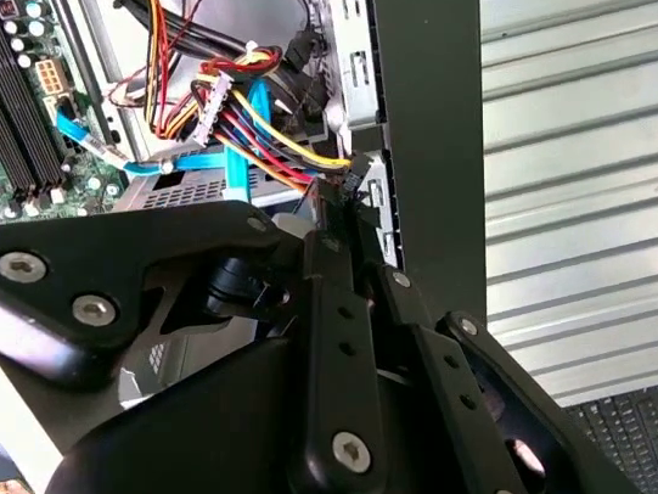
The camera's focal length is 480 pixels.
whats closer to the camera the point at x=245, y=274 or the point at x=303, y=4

The point at x=245, y=274

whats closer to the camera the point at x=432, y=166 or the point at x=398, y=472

The point at x=398, y=472

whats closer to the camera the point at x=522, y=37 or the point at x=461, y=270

The point at x=461, y=270

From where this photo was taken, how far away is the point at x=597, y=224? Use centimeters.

42.1 cm

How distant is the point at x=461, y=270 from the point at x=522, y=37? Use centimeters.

22.1 cm

